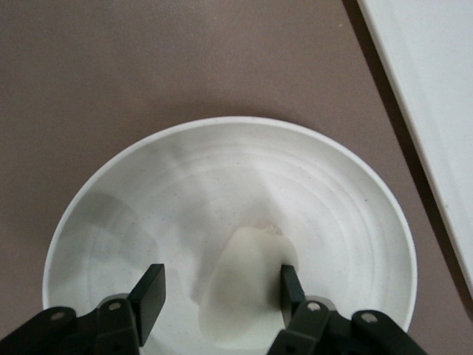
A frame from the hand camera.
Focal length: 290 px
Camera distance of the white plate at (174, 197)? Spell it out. Sixteen centimetres
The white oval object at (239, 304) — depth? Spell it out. Fifteen centimetres
